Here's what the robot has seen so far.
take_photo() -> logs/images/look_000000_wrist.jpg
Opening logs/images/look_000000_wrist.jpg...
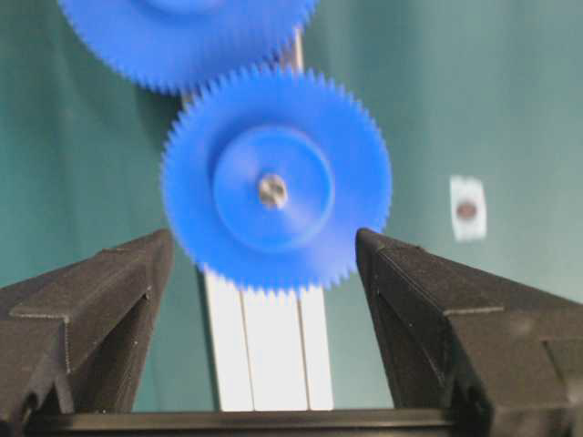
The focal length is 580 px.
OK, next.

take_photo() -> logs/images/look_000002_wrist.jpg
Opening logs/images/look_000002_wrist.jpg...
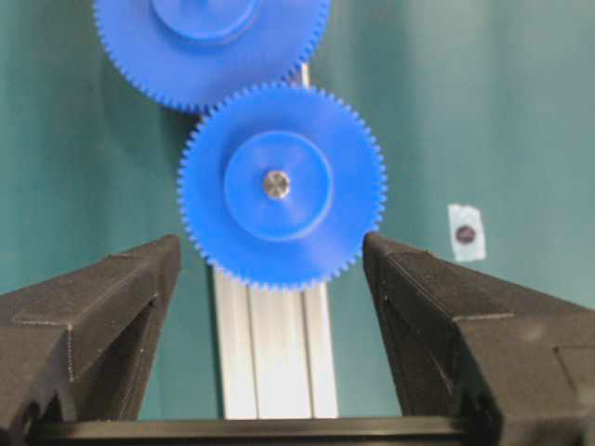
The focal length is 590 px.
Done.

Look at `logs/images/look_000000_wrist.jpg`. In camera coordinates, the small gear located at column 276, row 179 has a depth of 0.246 m.
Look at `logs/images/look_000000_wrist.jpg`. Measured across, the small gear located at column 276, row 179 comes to 0.103 m.
